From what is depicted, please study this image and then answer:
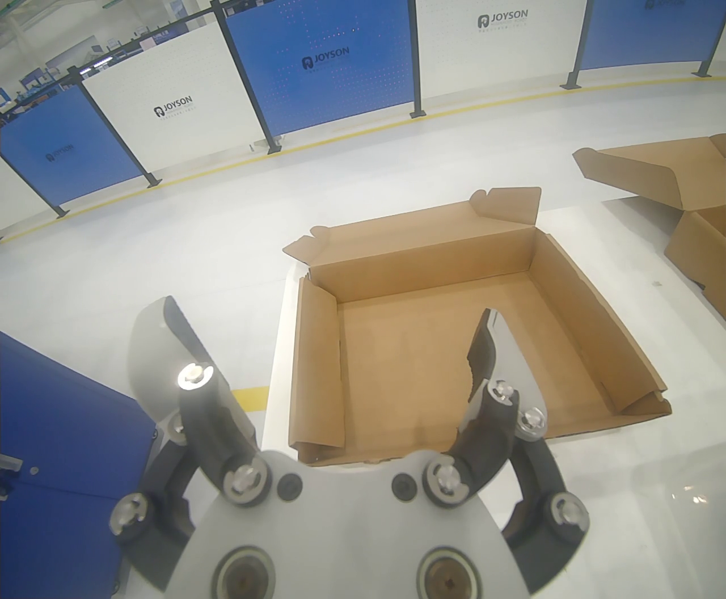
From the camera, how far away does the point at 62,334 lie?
167.1cm

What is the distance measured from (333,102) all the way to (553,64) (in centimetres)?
196.4

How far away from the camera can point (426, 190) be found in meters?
1.77

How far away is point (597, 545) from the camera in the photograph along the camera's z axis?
0.20 meters

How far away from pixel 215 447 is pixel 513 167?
86.35 inches

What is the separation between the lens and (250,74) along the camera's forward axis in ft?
7.11

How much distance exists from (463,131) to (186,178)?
8.955 ft

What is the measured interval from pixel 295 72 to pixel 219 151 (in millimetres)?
1075

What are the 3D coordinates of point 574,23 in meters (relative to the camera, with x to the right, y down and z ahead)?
(1.806, -2.231, 1.899)

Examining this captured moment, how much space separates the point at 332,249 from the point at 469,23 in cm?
271.8

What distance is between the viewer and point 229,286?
63.62 inches

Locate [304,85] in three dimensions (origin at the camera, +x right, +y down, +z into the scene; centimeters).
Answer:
(-40.0, -184.8, 227.5)

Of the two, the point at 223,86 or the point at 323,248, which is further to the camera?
the point at 223,86

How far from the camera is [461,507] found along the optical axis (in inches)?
2.22

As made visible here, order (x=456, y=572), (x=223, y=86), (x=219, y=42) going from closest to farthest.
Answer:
(x=456, y=572) → (x=219, y=42) → (x=223, y=86)

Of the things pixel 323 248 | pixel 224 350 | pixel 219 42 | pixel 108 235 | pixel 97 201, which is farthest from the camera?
pixel 97 201

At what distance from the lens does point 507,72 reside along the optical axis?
2.24 metres

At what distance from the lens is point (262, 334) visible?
1352 millimetres

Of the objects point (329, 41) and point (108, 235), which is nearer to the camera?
point (329, 41)

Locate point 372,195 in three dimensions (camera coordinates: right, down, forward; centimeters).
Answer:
(15.0, -71.3, 185.9)

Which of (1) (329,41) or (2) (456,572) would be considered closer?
(2) (456,572)

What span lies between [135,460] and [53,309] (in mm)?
1743

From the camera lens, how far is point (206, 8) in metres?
1.81
